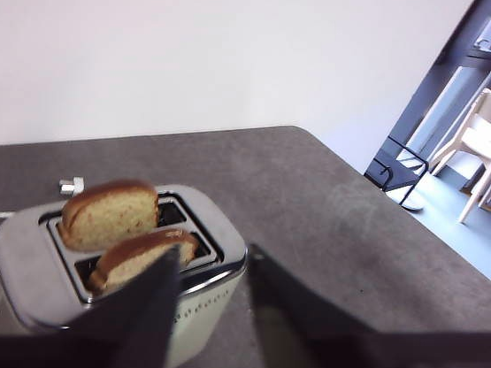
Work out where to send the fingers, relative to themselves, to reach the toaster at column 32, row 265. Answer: 16.4 cm to the left, 13.0 cm down, 19.6 cm forward
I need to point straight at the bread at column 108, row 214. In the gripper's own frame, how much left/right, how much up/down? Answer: 10.8 cm to the left, 10.7 cm down
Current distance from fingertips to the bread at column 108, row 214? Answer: ~29.6 cm
